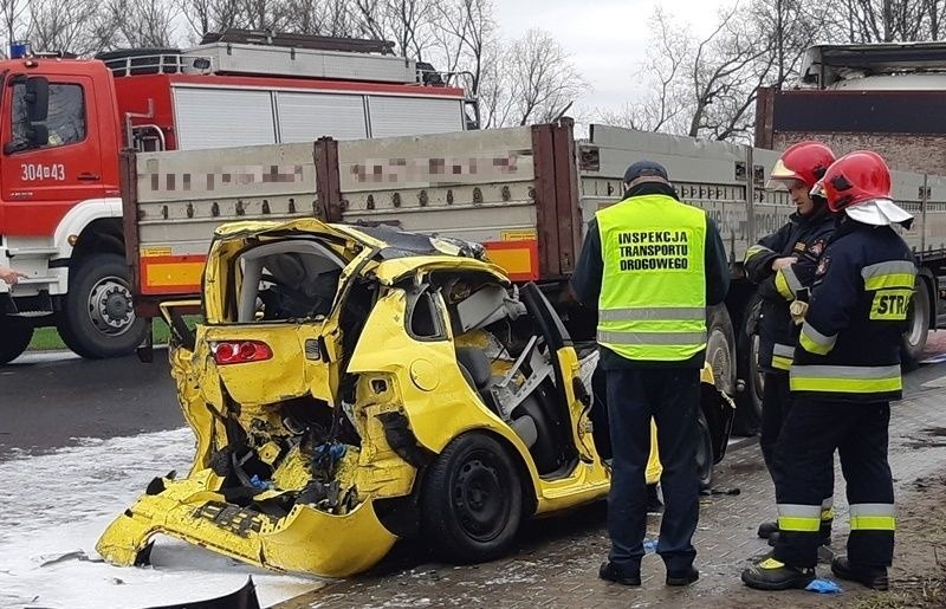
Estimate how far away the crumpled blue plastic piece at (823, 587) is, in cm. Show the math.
Endpoints: (805, 588), (841, 588)
True size ≈ 15.3 cm
Apparent size = 841 − 805 = 36 px
Focal length ≈ 1330 px
Depth = focal length × true size ÷ apparent size = 1330 × 15.3 ÷ 36 = 565.2 cm
